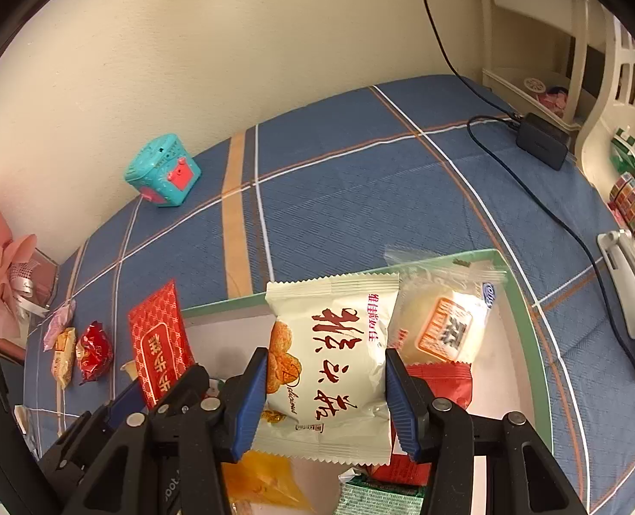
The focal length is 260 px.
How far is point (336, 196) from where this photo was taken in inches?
9.72

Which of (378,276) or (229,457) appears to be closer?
(229,457)

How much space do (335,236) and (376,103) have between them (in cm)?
23.7

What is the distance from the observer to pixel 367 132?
29.0 cm

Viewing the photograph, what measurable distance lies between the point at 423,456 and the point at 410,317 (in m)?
0.08

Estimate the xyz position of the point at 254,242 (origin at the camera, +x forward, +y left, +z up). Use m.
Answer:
(0.246, 0.059, 0.015)

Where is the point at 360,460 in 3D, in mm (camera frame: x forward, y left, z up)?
(88, -19, -87)

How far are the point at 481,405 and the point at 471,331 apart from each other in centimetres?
6.6

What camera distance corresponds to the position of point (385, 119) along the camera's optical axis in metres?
0.30

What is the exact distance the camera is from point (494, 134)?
9.73 inches

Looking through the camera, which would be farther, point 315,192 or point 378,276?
point 315,192

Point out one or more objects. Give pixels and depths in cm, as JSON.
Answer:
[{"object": "red pack", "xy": [159, 342], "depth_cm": 15.0}, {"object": "white snack packet", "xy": [331, 359], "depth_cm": 10.1}]

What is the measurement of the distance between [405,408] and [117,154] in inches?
21.87

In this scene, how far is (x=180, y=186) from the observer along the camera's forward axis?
32.3 cm

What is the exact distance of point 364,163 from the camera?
0.857ft

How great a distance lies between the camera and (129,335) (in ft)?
0.80

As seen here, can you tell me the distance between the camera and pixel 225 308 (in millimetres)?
197

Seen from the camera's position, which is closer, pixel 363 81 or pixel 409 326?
pixel 409 326
